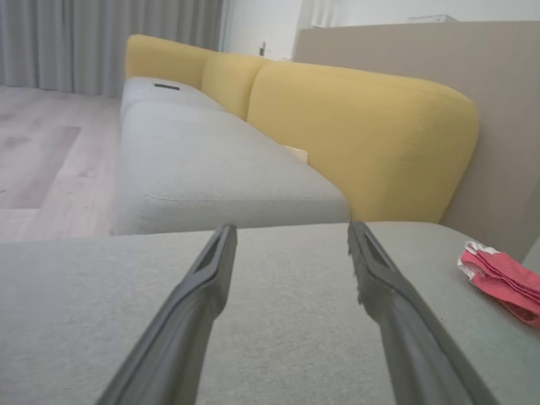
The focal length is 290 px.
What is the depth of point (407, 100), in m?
0.72
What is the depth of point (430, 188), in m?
0.81
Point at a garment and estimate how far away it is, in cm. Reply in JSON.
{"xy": [537, 301], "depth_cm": 35.0}
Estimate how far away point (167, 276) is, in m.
0.30
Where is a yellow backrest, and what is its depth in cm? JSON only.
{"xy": [383, 127], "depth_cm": 76.5}
